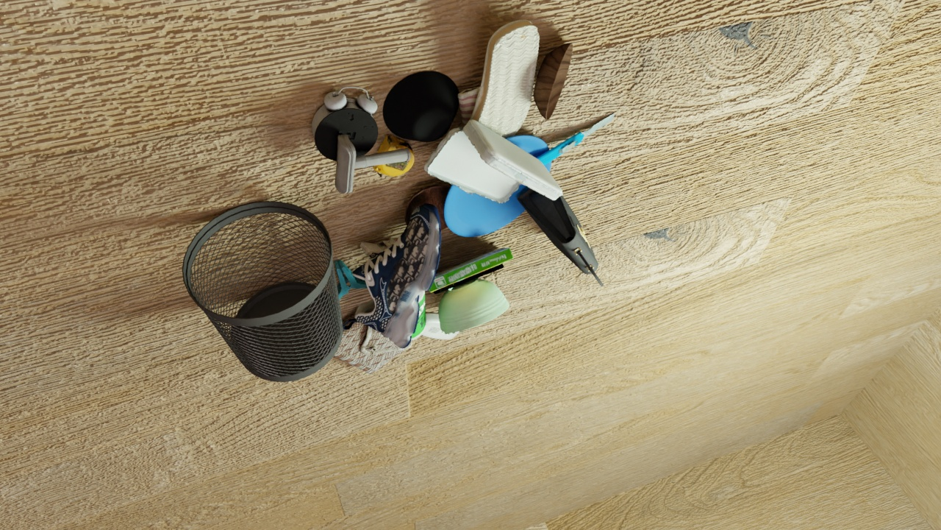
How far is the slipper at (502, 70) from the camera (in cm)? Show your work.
Opposite edges: (526, 20), (501, 135)
True size across the line of sight ≈ 17.9 cm
Size in the image = √((526 - 501)² + (135 - 20)²) = 118 px
Focal length ≈ 670 px
Distance from the camera = focal length · true size / size in the image = 670 · 17.9 / 118 = 101.6 cm
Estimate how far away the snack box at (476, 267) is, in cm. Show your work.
Opposite edges: (429, 287), (512, 255)
True size across the line of sight ≈ 17.2 cm
Size in the image = √((512 - 429)² + (287 - 255)²) = 89 px
Distance from the camera = focal length · true size / size in the image = 670 · 17.2 / 89 = 129.5 cm
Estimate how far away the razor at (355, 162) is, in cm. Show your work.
Opposite edges: (337, 156), (412, 156)
True size across the line of sight ≈ 11.4 cm
Size in the image = 412 - 337 = 75 px
Distance from the camera = focal length · true size / size in the image = 670 · 11.4 / 75 = 101.8 cm
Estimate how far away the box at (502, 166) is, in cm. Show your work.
Opposite edges: (441, 141), (556, 199)
True size across the line of sight ≈ 20.5 cm
Size in the image = √((556 - 441)² + (199 - 141)²) = 129 px
Distance from the camera = focal length · true size / size in the image = 670 · 20.5 / 129 = 106.5 cm
